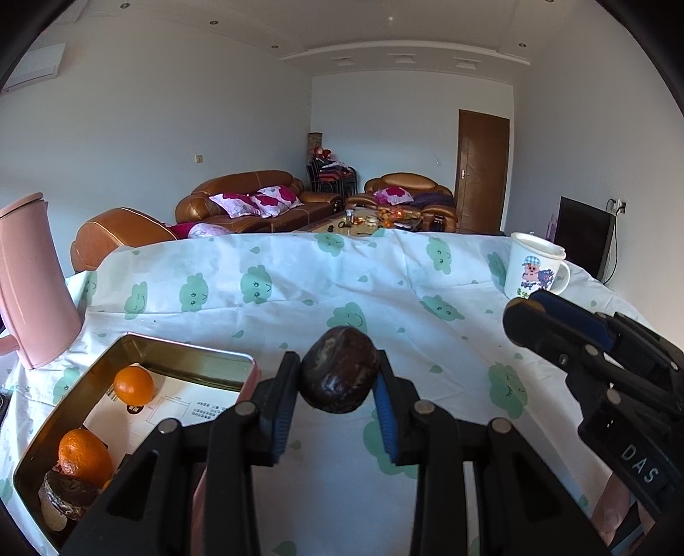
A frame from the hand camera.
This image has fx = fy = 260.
Operator: Where in the image can you see a dark passion fruit? Don't guess: give "None" if it isn't shown.
Robot: (340, 370)
